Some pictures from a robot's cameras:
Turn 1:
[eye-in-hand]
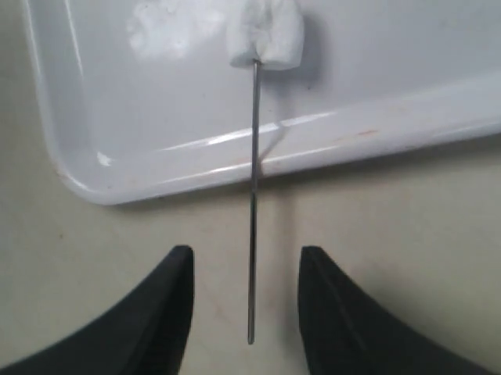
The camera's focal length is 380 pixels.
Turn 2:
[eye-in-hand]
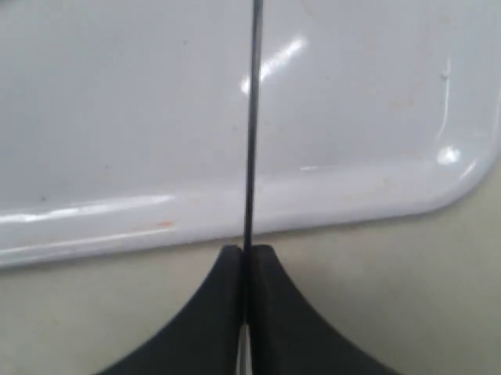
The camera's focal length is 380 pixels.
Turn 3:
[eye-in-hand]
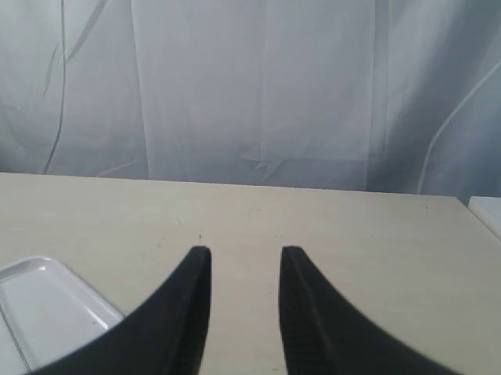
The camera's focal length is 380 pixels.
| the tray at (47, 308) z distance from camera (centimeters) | 41.1 |
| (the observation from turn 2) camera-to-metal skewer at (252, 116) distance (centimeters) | 13.7 |
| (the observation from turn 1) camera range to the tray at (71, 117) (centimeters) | 18.0 |
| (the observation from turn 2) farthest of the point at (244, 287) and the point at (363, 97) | point at (363, 97) |
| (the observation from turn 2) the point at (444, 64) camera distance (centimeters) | 13.7 |
